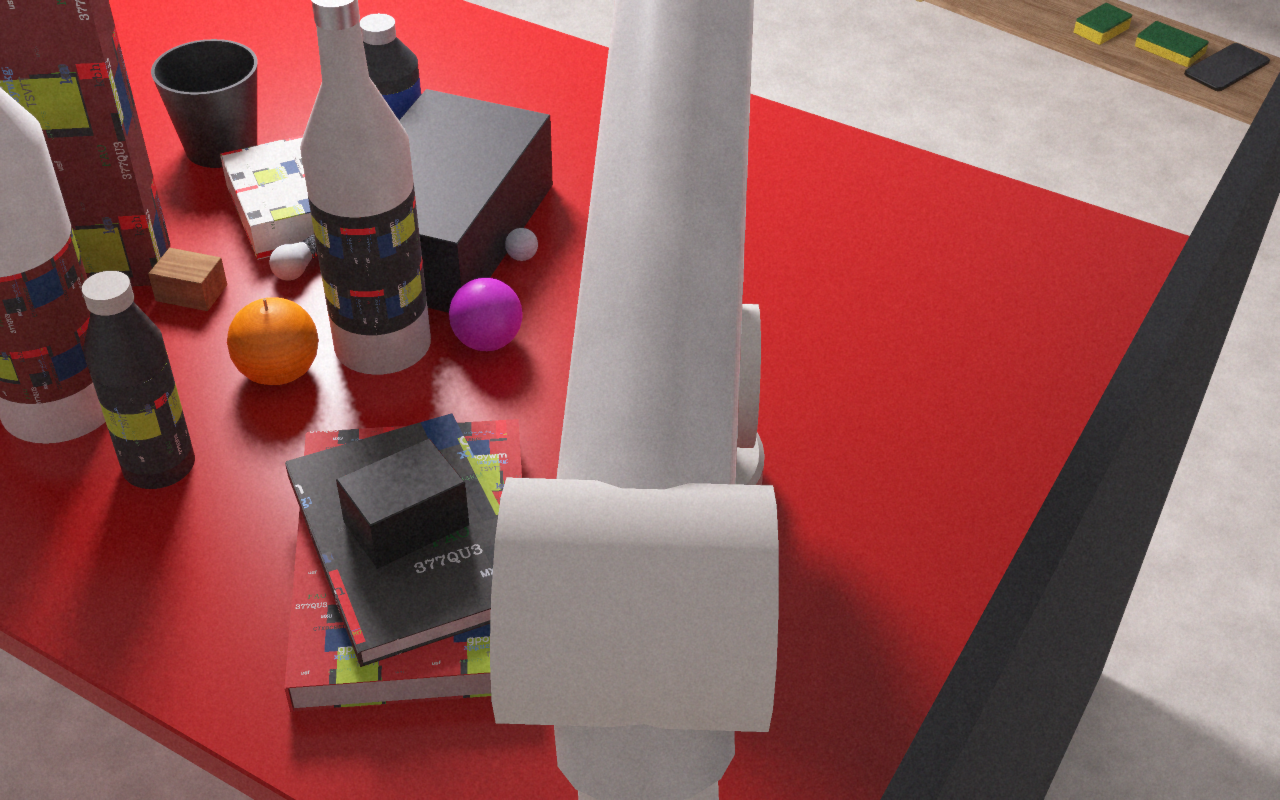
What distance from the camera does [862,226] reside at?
1.312 meters

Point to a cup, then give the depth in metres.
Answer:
[211, 111], 1.312 metres

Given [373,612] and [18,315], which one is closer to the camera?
[373,612]

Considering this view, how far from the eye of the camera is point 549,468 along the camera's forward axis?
1.098 metres

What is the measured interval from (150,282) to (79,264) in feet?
0.602

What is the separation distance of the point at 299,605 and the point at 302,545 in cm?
5.1

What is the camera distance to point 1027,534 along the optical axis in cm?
73.7

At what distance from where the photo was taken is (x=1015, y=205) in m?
1.337

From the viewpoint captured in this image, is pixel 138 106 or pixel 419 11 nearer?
pixel 138 106

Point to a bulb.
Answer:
[293,258]

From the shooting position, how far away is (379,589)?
0.962 m

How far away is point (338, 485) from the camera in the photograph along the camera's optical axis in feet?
3.195

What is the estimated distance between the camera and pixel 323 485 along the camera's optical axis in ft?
3.369

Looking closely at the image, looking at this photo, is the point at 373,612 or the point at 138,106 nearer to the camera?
the point at 373,612

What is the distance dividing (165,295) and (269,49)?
1.296ft

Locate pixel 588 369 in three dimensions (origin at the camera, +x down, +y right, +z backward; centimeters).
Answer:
(-1.3, -2.1, -63.2)

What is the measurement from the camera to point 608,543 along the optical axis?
21.84 inches

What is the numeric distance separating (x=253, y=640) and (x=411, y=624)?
117 millimetres

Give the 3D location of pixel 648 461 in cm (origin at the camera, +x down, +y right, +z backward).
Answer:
(2.4, 0.3, -59.1)
